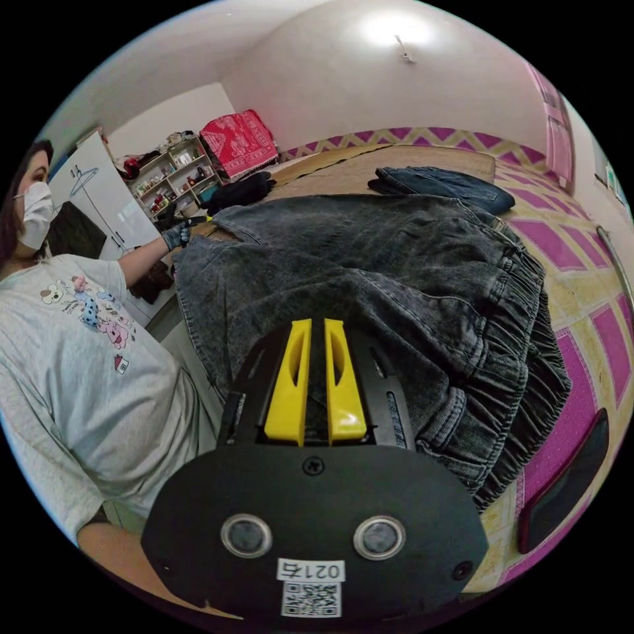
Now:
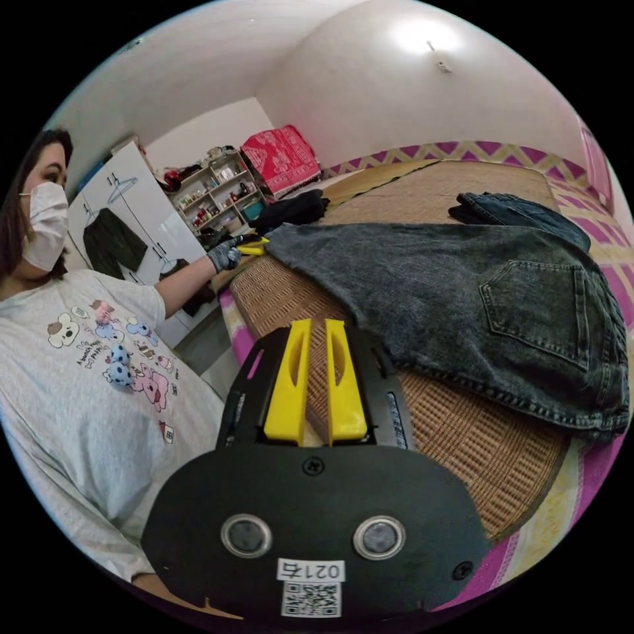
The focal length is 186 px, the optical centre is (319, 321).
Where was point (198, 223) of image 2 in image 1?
[155, 209]
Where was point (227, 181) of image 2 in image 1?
[185, 166]
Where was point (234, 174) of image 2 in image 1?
[192, 159]
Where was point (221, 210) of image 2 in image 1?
[178, 195]
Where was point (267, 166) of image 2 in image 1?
[225, 150]
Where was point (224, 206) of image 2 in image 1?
[181, 191]
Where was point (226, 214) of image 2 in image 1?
[183, 199]
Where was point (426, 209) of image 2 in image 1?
[352, 184]
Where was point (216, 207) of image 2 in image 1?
[174, 192]
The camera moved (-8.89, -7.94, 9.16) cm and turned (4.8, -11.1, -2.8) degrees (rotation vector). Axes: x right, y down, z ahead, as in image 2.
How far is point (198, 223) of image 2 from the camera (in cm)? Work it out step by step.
Same point in image 1: (155, 209)
Lens distortion: too large to triangulate
Depth by eye: about 219.1 cm
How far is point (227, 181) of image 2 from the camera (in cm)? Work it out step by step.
Same point in image 1: (185, 166)
Lens distortion: too large to triangulate
Depth by eye: about 209.0 cm
